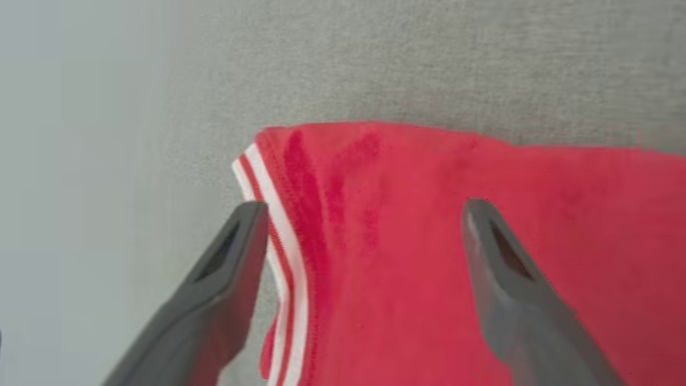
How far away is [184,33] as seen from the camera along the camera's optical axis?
16.93 inches

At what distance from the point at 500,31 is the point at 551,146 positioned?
5.1 cm

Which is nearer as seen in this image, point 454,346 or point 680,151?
point 680,151

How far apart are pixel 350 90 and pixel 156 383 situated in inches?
7.27

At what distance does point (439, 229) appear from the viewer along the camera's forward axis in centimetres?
16.4

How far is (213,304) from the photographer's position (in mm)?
80

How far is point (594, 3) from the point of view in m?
0.150

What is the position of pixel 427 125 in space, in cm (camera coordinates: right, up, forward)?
(3.4, 2.7, 19.4)

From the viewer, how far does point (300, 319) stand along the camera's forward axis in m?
0.212

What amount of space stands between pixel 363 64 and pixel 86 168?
61.6 cm

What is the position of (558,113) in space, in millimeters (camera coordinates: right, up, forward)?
(71, 26, 154)

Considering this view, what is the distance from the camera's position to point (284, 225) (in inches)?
8.06

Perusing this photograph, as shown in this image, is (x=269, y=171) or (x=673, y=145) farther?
(x=269, y=171)

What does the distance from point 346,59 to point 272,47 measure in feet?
0.254

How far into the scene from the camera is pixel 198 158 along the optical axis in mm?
365

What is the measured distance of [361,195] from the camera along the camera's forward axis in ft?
0.642

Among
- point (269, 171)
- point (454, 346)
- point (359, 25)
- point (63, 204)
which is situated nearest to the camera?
point (454, 346)

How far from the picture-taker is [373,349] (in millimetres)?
189

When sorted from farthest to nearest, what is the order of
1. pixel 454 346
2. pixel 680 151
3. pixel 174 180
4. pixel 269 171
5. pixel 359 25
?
pixel 174 180 > pixel 359 25 > pixel 269 171 > pixel 454 346 > pixel 680 151

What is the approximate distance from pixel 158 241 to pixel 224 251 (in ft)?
1.141

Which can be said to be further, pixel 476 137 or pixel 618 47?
pixel 476 137

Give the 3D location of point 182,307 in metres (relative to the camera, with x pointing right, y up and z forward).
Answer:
(-0.025, -0.018, 0.079)

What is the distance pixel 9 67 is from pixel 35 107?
0.059 metres
